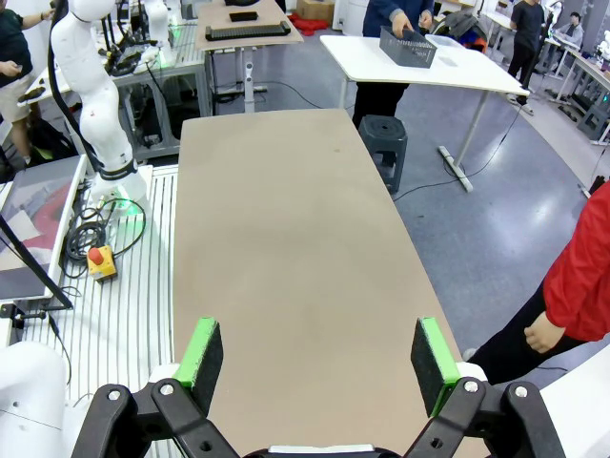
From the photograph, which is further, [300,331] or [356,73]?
[356,73]

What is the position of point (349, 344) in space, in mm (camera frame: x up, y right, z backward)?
(-224, 89, -689)

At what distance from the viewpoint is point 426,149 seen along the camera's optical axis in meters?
2.58

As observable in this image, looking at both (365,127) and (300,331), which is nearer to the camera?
(300,331)

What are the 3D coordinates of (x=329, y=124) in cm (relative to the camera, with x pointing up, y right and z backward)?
(38.8, 8.0, -116.0)

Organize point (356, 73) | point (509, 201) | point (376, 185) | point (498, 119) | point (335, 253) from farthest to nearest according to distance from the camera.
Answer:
1. point (498, 119)
2. point (509, 201)
3. point (356, 73)
4. point (376, 185)
5. point (335, 253)

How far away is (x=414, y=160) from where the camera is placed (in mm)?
2480

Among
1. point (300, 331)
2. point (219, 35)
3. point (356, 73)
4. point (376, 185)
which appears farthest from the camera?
point (219, 35)

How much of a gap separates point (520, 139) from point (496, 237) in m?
1.53

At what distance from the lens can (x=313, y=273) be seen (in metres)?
0.79

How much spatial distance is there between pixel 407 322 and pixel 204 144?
2.626 feet

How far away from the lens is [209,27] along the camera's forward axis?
1.67m

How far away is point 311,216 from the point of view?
894 mm

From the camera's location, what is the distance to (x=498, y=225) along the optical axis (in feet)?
7.04

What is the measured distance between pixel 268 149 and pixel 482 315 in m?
1.47

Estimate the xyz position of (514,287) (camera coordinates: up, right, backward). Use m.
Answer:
(-0.313, 1.271, -1.840)

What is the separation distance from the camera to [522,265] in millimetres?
1945

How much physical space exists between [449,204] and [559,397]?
175.6 centimetres

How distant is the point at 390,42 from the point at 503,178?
62.03 inches

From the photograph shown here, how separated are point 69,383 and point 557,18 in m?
5.97

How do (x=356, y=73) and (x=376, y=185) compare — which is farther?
(x=356, y=73)

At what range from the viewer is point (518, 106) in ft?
11.04

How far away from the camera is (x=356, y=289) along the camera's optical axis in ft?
2.53
